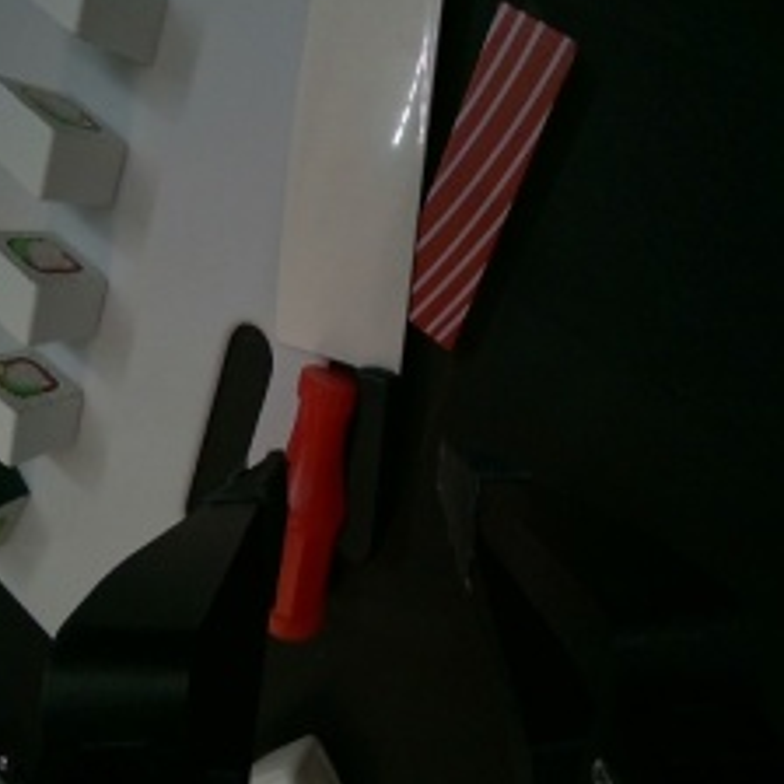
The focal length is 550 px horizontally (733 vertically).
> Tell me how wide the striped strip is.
2.2 cm
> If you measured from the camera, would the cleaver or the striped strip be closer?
The striped strip
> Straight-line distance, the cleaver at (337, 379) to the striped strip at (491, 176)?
6.8 cm
